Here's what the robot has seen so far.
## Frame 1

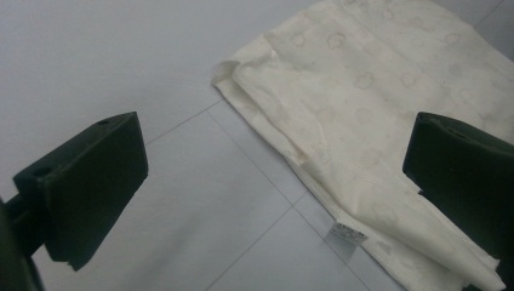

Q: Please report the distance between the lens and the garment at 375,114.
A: Roughly 9 inches
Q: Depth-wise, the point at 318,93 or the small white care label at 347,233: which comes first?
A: The small white care label at 347,233
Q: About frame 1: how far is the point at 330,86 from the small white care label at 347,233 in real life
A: Roughly 5 inches
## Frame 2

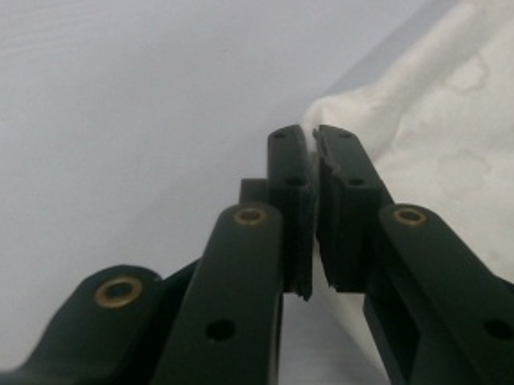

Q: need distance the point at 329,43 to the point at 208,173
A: Roughly 3 inches
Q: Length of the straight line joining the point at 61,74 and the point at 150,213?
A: Roughly 3 inches
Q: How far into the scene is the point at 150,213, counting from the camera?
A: Roughly 5 inches
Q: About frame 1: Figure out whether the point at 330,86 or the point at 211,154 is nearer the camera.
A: The point at 211,154
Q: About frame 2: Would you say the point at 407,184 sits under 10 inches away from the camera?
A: Yes
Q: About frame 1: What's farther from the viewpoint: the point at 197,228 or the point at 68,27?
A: The point at 68,27
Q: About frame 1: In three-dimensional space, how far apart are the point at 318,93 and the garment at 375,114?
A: Roughly 2 inches
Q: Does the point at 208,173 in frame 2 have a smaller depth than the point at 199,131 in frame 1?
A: Yes
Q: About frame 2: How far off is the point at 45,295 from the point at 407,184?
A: Roughly 5 inches
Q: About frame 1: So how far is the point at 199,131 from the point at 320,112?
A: Roughly 4 inches
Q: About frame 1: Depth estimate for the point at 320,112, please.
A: Roughly 8 inches
